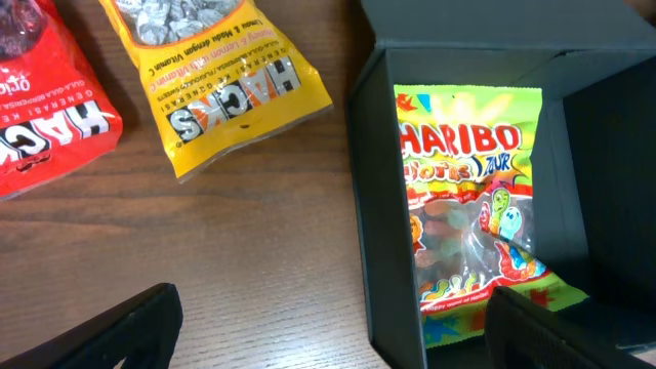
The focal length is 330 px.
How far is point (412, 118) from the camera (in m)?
0.23
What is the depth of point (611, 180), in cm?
25.2
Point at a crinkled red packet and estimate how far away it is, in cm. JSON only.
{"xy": [59, 119], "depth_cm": 19.0}
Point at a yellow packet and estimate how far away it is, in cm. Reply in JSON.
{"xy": [233, 85], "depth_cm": 21.5}
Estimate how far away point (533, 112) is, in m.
0.26
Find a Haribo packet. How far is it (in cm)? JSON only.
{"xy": [467, 124], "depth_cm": 24.4}
